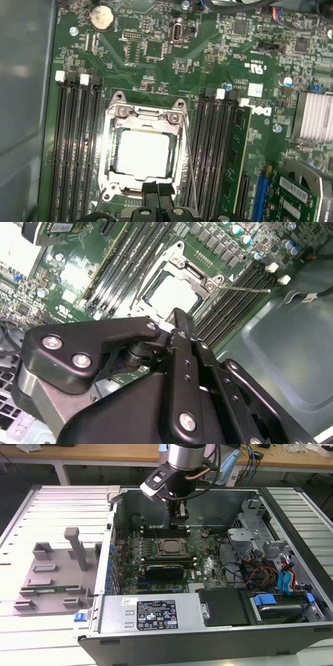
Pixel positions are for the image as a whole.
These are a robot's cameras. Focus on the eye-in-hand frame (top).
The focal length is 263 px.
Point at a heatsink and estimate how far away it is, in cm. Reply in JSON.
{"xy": [327, 116], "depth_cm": 23.7}
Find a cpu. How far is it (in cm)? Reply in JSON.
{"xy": [143, 154], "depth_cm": 23.8}
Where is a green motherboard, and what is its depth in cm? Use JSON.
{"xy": [229, 57], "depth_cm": 24.1}
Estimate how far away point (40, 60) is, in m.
0.217
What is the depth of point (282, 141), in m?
0.248
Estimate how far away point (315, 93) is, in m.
0.241
